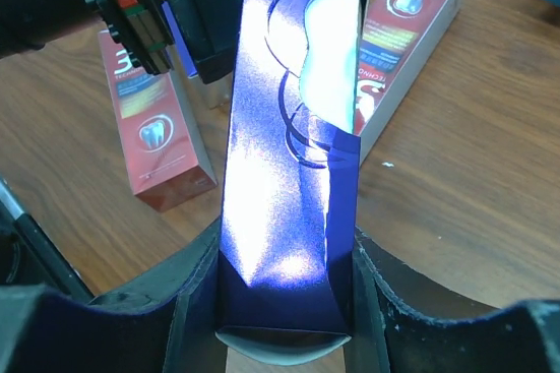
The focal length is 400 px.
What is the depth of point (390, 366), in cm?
6.3
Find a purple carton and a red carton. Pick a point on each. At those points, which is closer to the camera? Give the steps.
Purple carton: at (293, 153), depth ~ 11.4 cm
Red carton: at (166, 159), depth ~ 30.9 cm
Depths: 11.4 < 30.9
Answer: purple carton
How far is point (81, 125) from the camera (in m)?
0.400
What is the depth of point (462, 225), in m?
0.280
